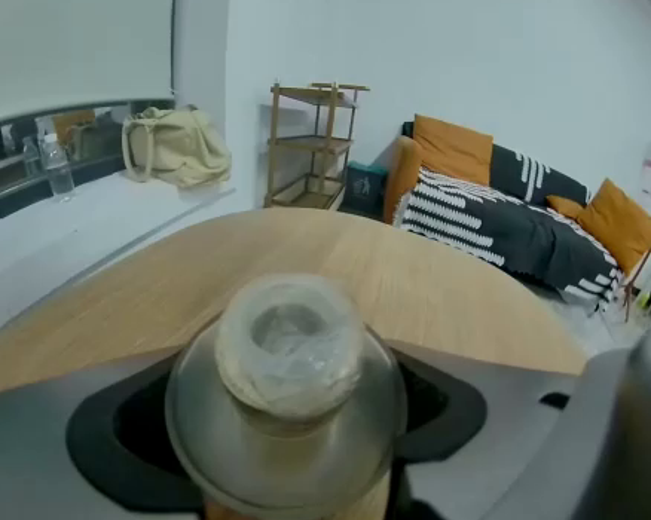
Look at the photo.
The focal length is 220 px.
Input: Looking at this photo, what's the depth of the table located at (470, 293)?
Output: 22.8cm.
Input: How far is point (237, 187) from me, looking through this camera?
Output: 81.6cm.
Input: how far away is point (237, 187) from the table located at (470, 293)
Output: 83.9cm.
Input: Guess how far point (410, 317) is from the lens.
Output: 18.9cm.
